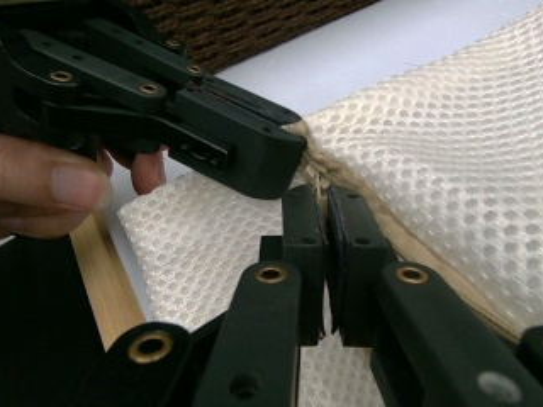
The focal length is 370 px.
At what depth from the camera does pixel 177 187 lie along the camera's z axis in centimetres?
16.3

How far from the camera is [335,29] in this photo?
312 millimetres

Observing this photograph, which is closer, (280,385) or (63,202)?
(280,385)

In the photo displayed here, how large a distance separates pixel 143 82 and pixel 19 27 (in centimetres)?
4.6

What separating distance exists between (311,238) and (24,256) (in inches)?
7.90

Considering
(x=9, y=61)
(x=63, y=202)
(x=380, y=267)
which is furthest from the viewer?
(x=63, y=202)

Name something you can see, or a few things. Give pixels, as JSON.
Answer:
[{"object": "mesh bag", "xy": [506, 170]}]

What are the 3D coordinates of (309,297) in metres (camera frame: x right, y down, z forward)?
(0.008, 0.020, 0.078)

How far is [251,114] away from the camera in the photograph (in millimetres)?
139

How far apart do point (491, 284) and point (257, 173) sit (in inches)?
3.28

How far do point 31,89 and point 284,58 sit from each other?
0.209 meters

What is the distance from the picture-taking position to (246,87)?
0.903 ft

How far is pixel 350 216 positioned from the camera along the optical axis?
88mm

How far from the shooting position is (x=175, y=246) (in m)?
0.149

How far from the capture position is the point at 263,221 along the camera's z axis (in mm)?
147

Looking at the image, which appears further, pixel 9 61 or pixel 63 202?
pixel 63 202

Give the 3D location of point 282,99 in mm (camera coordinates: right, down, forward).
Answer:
(8, -72, 256)

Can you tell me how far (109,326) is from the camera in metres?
0.168
